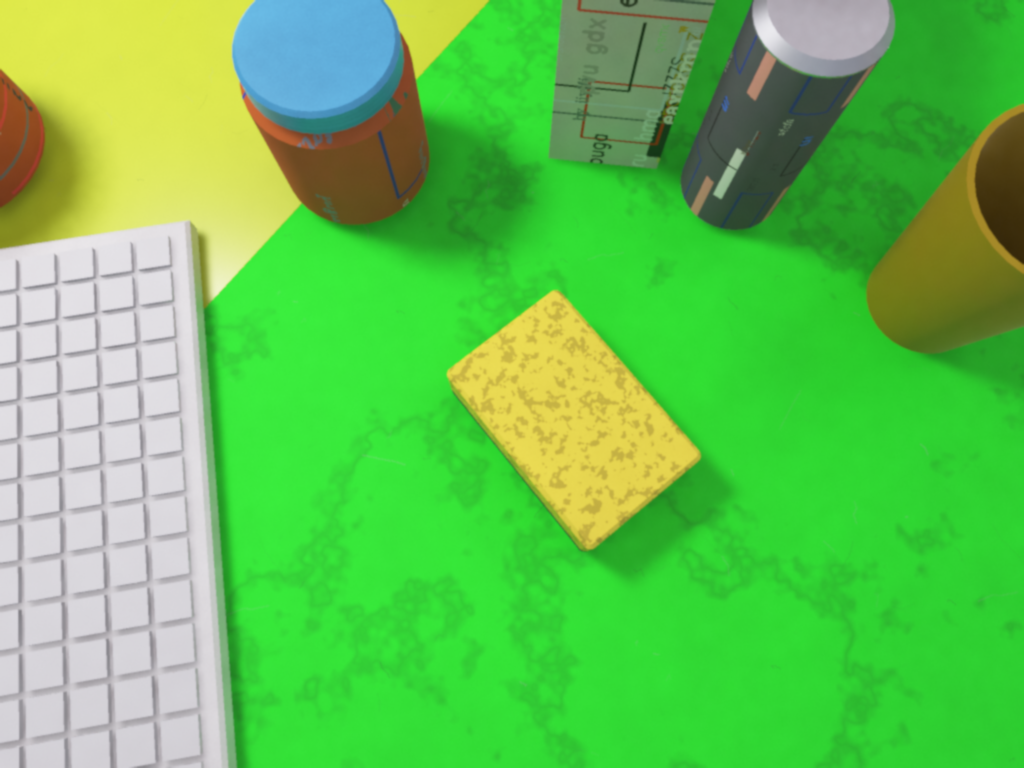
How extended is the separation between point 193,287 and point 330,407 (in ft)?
0.30

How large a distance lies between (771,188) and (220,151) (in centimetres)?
28.9

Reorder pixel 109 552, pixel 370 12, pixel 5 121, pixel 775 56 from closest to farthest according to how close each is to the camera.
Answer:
pixel 775 56 < pixel 370 12 < pixel 109 552 < pixel 5 121

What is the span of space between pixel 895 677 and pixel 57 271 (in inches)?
17.64

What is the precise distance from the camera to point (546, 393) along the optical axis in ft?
1.14

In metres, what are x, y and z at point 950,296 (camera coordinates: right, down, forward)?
(0.186, -0.037, 0.322)

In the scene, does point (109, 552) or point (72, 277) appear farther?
point (72, 277)

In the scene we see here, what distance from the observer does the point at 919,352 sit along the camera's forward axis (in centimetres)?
38.7

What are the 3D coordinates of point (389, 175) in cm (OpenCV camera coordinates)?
(-5.9, -10.0, 36.6)

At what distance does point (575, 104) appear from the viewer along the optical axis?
0.37m

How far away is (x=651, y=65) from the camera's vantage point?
333 mm

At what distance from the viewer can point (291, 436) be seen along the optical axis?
0.38 meters

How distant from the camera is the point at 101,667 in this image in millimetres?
333

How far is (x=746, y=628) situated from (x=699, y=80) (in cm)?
29.4

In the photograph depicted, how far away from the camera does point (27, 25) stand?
1.429 ft

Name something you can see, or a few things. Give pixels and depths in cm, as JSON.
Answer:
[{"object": "jar", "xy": [335, 103], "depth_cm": 31.1}, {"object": "can", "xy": [779, 102], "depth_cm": 29.8}]

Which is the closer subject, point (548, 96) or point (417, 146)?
point (417, 146)

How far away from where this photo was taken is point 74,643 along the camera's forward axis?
0.34 m
